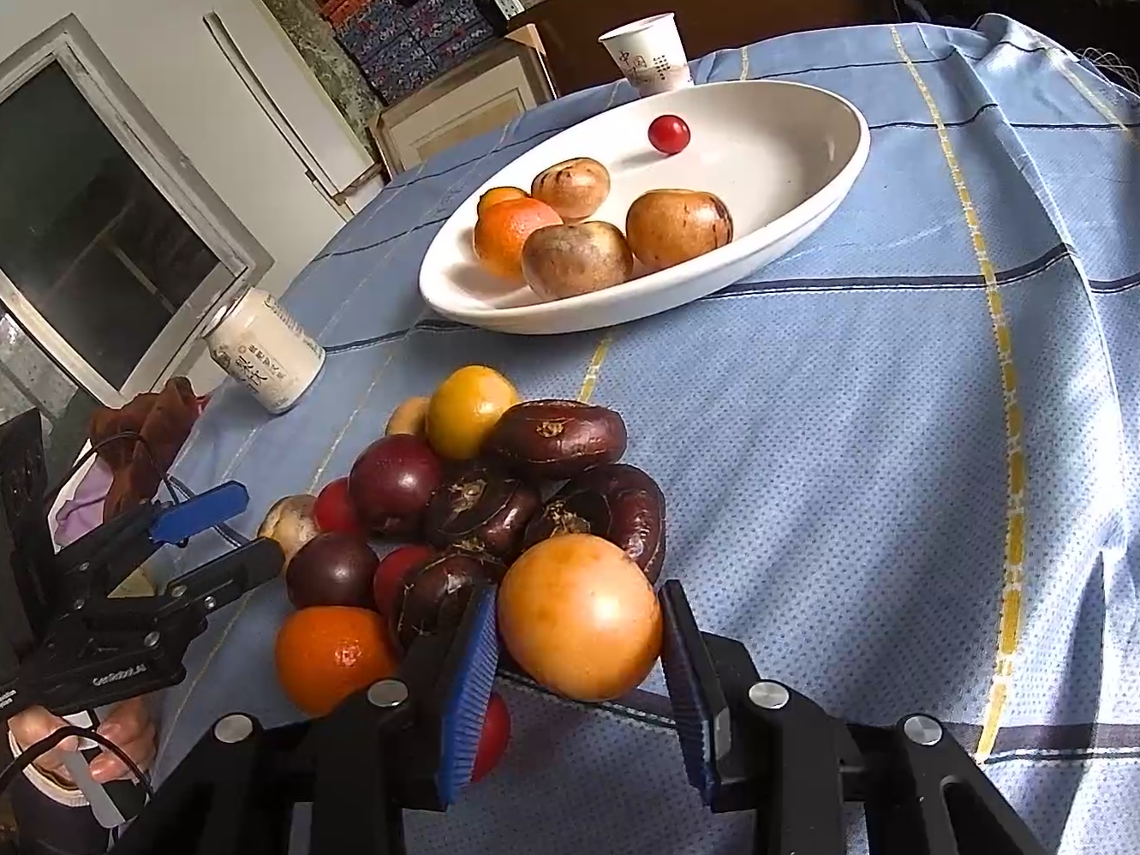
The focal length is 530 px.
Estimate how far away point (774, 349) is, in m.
0.177
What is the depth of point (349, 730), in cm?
6.6
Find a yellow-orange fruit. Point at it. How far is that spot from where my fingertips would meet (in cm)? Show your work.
Where the fingertips would meet: pixel (585, 607), depth ≈ 12.9 cm
Yellow-orange fruit: pixel (578, 615), depth ≈ 10.2 cm
Ahead = object depth - fingertip depth = 10.2 - 12.9 = -2.7 cm
Right of the fingertips ≈ -0.2 cm
Down from the fingertips ≈ -0.6 cm
Total distance = sqrt(ahead^2 + right^2 + down^2) = sqrt((-2.7)^2 + (-0.2)^2 + (-0.6)^2) = 2.8 cm
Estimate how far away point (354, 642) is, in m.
0.140
